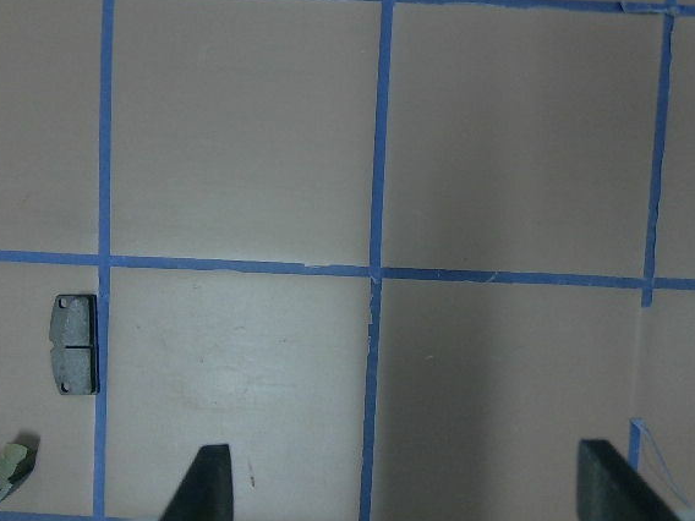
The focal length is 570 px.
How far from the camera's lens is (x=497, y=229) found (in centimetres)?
49.8

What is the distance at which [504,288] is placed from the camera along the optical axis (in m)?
0.50

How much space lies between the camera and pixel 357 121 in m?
0.49

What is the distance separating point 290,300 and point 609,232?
0.951ft

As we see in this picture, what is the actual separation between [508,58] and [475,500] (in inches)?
15.66

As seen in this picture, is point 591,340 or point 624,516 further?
point 591,340

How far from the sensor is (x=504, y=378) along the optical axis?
20.04 inches

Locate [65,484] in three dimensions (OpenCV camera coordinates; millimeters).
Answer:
(-256, 204, 523)

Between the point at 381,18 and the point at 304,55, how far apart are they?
7.4 cm

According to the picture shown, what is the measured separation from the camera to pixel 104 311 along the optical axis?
0.51 meters

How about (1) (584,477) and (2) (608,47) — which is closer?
(1) (584,477)

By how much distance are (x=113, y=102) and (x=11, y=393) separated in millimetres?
277

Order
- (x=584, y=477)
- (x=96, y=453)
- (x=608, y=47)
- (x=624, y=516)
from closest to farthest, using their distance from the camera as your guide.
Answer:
(x=624, y=516) < (x=584, y=477) < (x=608, y=47) < (x=96, y=453)

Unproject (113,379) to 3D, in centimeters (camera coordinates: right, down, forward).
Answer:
(-21.0, 10.7, 51.4)

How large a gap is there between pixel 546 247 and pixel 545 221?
0.02 metres

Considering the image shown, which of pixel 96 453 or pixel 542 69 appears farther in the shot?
pixel 96 453

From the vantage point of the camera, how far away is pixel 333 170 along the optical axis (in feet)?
1.63

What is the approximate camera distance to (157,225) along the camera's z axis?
502 millimetres

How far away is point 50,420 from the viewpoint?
0.52 meters

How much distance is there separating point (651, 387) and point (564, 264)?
13.8 cm

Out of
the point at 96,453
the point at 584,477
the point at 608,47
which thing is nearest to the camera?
the point at 584,477

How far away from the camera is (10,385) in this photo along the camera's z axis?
51.6 cm

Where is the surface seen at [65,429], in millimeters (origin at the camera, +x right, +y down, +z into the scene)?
(-254, 153, 519)
